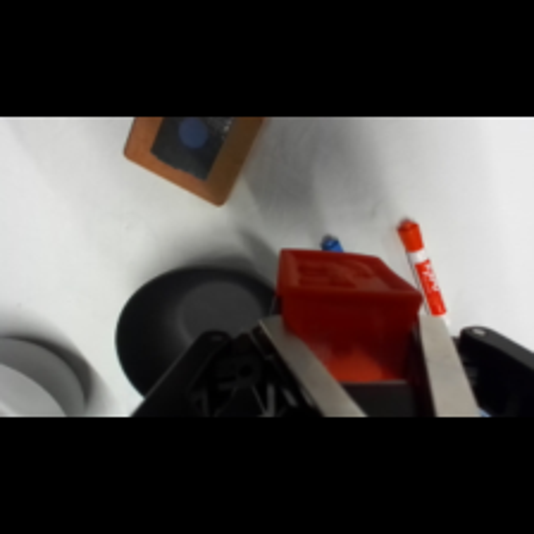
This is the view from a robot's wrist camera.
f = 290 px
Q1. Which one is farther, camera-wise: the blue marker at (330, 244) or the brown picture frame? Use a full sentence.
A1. Of the blue marker at (330, 244) and the brown picture frame, the more distant from the viewpoint is the blue marker.

